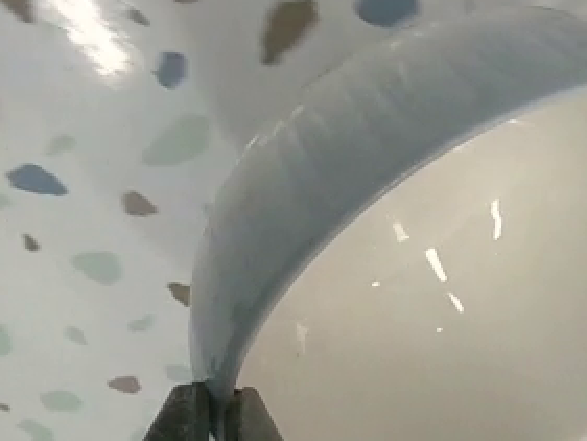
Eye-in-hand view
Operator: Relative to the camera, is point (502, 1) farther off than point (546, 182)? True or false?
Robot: True
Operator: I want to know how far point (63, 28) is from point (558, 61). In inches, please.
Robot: Roughly 5.0 inches in a straight line.
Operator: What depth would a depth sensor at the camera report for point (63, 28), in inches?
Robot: Estimated at 8.0 inches.
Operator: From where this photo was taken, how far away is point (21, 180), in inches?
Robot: I'd say 8.8 inches.
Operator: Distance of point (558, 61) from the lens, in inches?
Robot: I'd say 4.7 inches.
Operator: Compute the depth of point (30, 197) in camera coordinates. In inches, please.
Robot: 9.0 inches.
